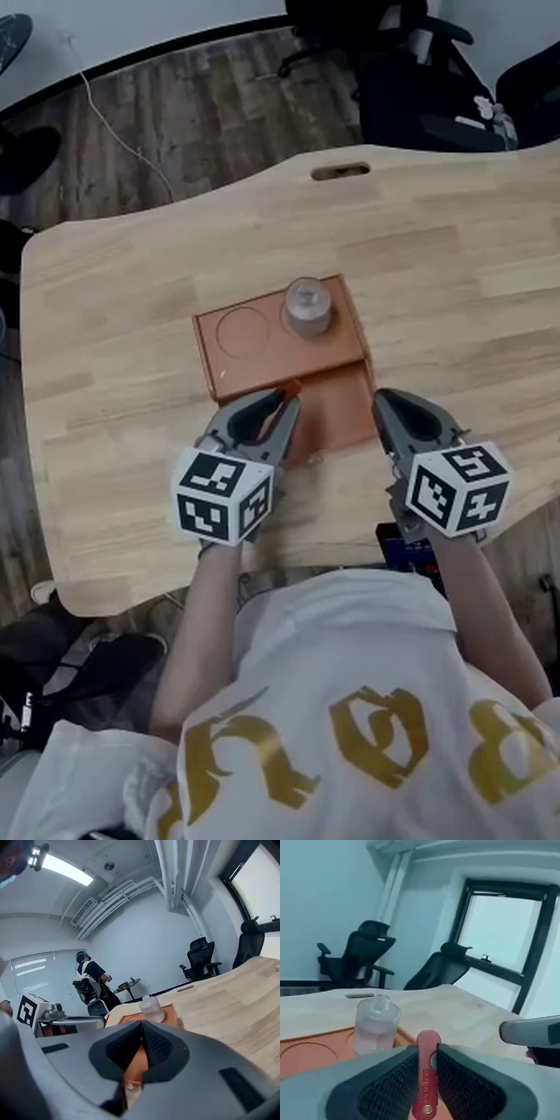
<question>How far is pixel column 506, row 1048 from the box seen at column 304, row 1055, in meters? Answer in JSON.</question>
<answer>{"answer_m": 0.55}</answer>
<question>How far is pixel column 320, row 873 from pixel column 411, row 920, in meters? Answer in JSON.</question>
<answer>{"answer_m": 1.20}</answer>
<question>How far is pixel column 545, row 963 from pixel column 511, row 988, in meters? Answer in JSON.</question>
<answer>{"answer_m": 0.37}</answer>
